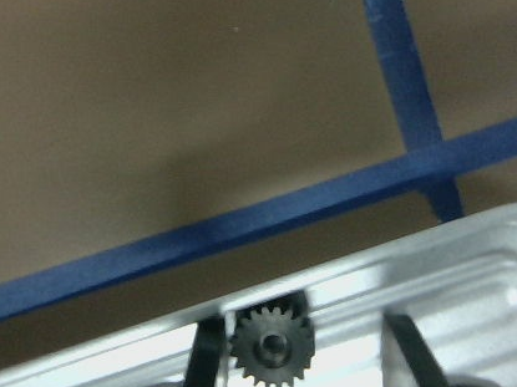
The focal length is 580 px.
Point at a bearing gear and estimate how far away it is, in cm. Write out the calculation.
Pixel: (273, 346)
Edges: (234, 334), (311, 361)
Size in the image = √((311 - 234)² + (361 - 334)²) = 82 px
Actual size ≈ 2.1 cm
Distance from the camera = focal length · actual size / size in the image = 580 · 2.1 / 82 = 14.9 cm
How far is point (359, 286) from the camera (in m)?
0.158
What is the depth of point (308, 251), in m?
0.159
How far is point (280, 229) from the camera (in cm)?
15.9
